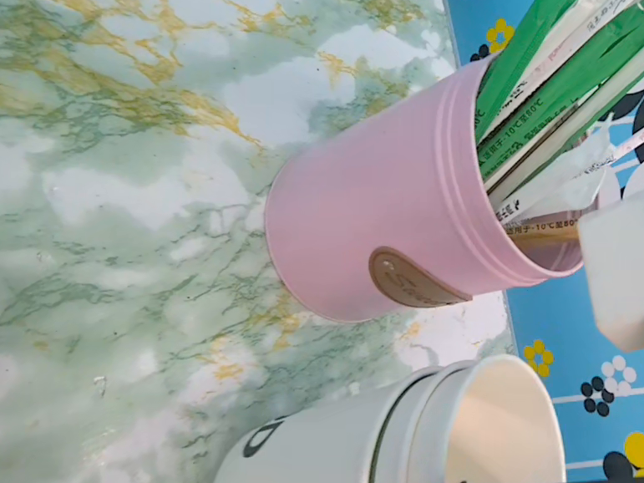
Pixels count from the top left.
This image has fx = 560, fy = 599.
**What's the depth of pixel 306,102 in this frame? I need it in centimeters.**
37.5 cm

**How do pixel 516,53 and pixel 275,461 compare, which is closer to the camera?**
pixel 516,53

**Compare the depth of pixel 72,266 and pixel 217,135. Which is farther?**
pixel 217,135

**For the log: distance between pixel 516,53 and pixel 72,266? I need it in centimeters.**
20.6 cm

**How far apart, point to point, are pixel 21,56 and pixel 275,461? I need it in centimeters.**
19.4 cm

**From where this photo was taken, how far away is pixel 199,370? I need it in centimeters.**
31.0 cm

